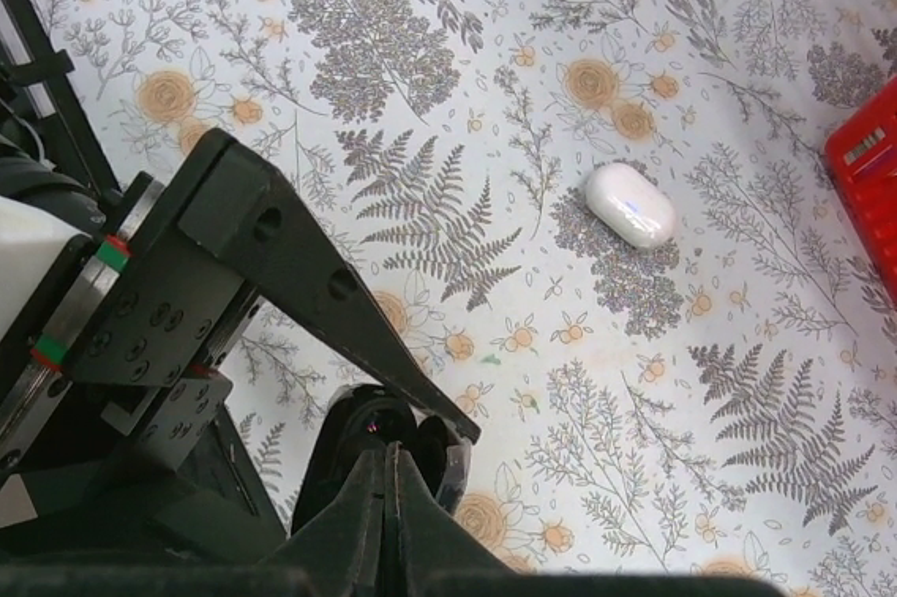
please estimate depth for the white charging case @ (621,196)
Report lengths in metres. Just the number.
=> 0.412
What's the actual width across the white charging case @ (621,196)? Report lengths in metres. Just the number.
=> 0.038
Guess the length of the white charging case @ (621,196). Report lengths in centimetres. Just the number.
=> 6.7
